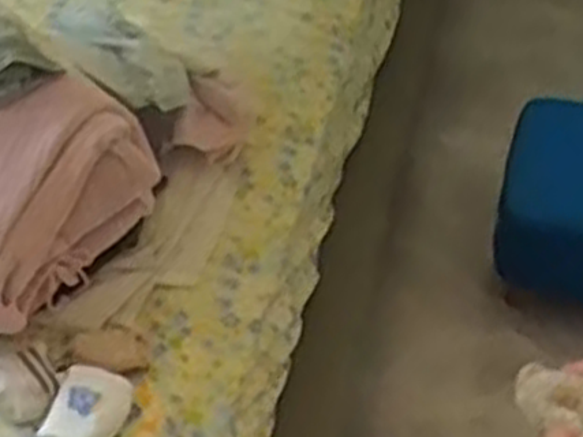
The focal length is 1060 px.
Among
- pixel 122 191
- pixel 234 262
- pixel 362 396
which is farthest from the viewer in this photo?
pixel 362 396

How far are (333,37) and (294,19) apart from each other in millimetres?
63

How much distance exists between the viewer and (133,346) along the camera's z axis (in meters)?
1.051

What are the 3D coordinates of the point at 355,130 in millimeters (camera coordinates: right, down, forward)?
(89, -122, 1480)

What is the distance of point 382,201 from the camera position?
66.76 inches

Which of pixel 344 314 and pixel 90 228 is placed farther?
pixel 344 314

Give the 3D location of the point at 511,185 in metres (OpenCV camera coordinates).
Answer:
(0.317, -0.048, 1.550)

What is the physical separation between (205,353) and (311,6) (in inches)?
20.90

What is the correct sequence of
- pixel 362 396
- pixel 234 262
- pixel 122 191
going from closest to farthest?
1. pixel 122 191
2. pixel 234 262
3. pixel 362 396

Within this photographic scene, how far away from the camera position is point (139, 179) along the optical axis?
1022 mm

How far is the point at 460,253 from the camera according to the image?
1.625 metres

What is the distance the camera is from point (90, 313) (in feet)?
3.559

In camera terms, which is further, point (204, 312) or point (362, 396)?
point (362, 396)

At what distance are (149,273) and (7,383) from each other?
0.635ft

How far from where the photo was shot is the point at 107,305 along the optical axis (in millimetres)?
1095

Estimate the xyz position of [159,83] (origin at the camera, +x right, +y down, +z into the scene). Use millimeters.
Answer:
(-142, -144, 1141)

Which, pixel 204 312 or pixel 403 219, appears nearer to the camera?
pixel 204 312

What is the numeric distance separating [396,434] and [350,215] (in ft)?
1.174

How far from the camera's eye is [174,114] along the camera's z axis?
1.158m

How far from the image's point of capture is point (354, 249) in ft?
5.393

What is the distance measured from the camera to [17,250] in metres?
0.982

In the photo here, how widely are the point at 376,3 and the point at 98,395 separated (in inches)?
30.80

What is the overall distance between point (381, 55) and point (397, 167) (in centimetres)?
22.0
